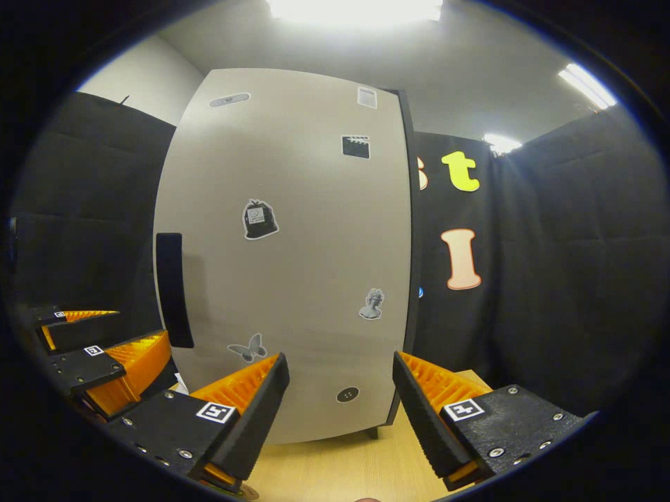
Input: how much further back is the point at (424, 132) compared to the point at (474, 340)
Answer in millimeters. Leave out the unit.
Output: 346
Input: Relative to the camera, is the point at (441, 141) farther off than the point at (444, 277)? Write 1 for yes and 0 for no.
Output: 1
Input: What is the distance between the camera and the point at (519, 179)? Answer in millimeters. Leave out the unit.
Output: 831
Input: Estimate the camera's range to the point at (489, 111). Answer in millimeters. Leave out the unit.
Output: 946
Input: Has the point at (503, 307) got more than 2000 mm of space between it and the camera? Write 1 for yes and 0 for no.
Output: 0
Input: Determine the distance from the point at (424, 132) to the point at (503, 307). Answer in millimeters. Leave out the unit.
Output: 1226
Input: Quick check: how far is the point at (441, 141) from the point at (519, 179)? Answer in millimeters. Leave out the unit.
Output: 542
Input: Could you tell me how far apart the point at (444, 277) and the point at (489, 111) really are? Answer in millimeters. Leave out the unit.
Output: 1326
